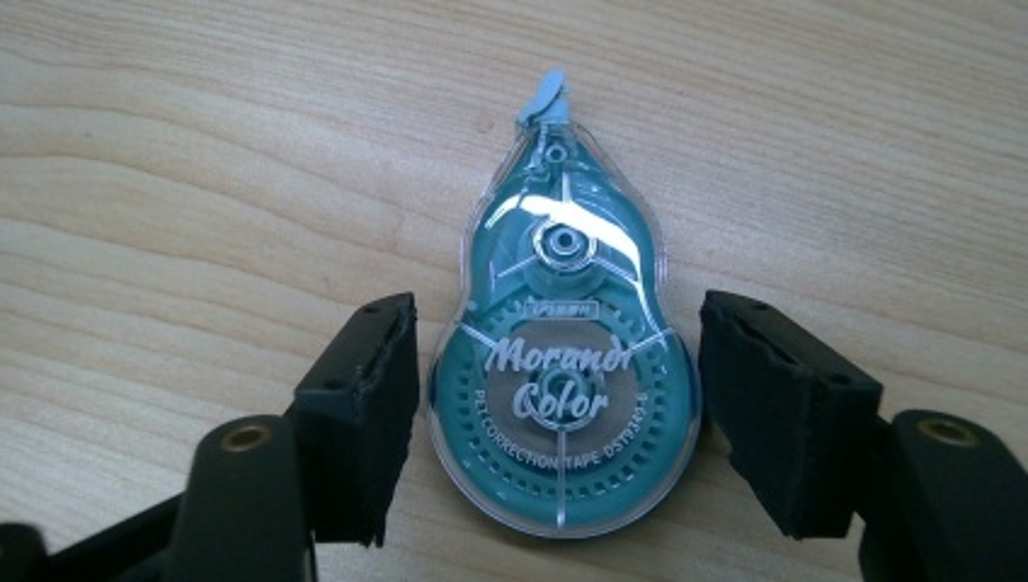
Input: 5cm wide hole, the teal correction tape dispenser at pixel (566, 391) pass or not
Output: yep
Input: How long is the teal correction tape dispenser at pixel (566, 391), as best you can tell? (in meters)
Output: 0.070m
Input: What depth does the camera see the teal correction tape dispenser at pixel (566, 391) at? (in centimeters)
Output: 9.6cm
